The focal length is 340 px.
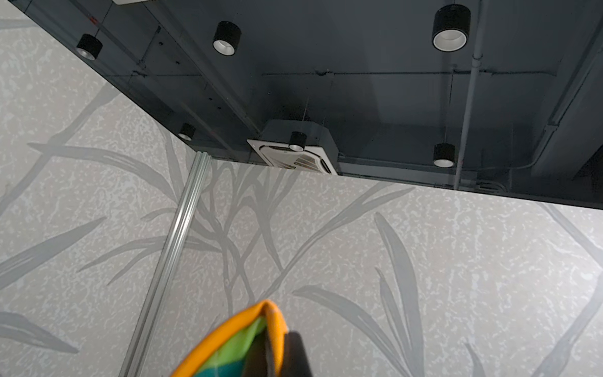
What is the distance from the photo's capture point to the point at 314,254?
0.76 metres

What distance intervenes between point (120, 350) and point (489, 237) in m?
0.80

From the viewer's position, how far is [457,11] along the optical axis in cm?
168.3

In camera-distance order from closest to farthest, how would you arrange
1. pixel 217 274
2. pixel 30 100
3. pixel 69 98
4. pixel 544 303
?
pixel 30 100
pixel 69 98
pixel 544 303
pixel 217 274

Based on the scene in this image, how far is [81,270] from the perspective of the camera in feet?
2.15

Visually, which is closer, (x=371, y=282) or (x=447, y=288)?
(x=447, y=288)

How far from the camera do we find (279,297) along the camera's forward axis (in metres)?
0.76

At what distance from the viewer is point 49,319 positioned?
2.007 feet

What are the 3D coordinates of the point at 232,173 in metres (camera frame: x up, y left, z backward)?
(0.040, 0.185, -0.894)

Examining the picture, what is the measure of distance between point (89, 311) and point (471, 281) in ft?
2.41

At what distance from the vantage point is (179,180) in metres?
0.86

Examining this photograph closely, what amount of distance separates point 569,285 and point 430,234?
21.8 cm

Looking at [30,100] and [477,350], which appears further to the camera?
[477,350]

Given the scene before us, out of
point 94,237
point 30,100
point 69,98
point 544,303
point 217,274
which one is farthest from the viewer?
point 217,274

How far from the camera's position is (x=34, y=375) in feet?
1.98

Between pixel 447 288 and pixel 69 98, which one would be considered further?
pixel 447 288

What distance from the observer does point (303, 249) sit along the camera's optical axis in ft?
2.53

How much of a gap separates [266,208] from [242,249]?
10.5 centimetres

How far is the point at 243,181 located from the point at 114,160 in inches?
12.15

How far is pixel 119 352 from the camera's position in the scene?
77.0cm

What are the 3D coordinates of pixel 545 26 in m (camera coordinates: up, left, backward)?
(1.163, -1.841, -2.639)

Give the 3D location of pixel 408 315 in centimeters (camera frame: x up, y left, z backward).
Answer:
(-21.4, -19.5, -67.3)

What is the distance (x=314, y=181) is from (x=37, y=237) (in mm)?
546
